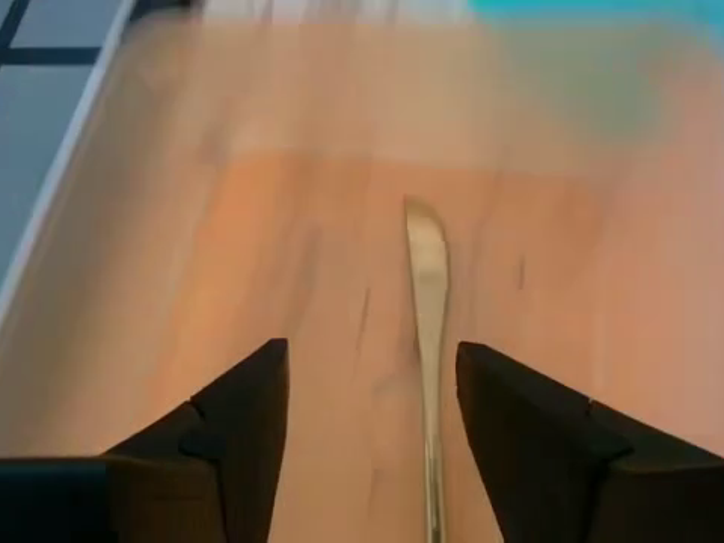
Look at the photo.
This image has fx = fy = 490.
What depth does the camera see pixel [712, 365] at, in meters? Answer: 0.166m
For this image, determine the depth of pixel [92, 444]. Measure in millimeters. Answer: 179mm
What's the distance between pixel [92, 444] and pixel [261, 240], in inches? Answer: 4.1in
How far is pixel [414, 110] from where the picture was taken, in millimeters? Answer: 215mm
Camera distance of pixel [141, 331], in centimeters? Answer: 19.6cm
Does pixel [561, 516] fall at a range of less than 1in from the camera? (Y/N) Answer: N
